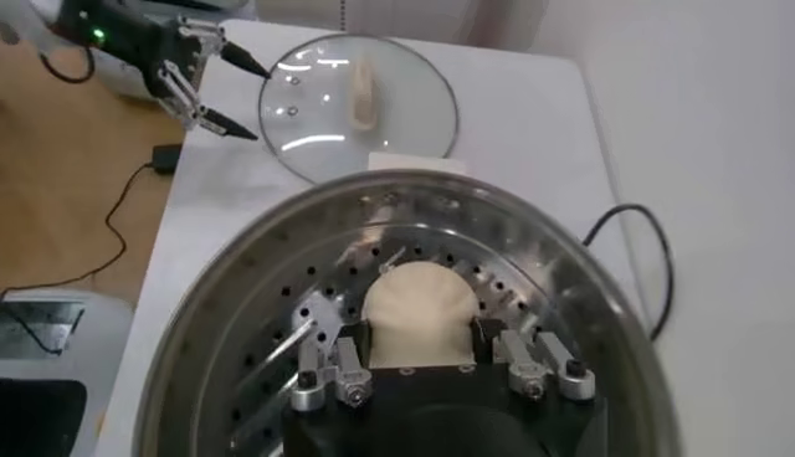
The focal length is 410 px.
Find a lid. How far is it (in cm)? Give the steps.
Location: (357, 98)
Edges: (259, 122), (448, 83)
Apparent size = sqrt((448 - 259)^2 + (122 - 83)^2) = 193 px
Physical size ≈ 28.2 cm
Distance from the camera = focal length * physical size / apparent size = 410 * 28.2 / 193 = 59.9 cm
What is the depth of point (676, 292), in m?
0.471
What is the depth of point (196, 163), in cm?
52.3
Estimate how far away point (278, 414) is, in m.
0.277
